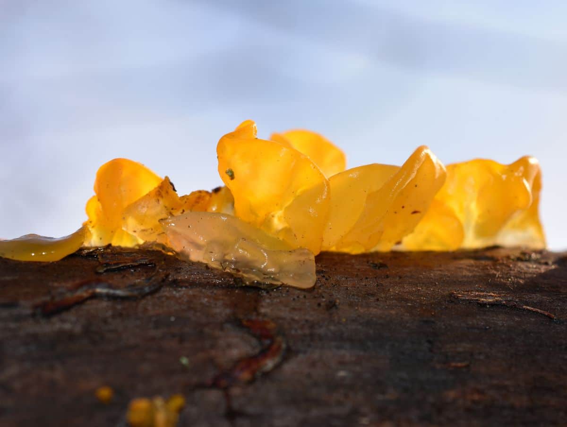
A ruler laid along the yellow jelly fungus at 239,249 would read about 0.6 in.
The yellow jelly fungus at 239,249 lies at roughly 2.5 in from the camera.
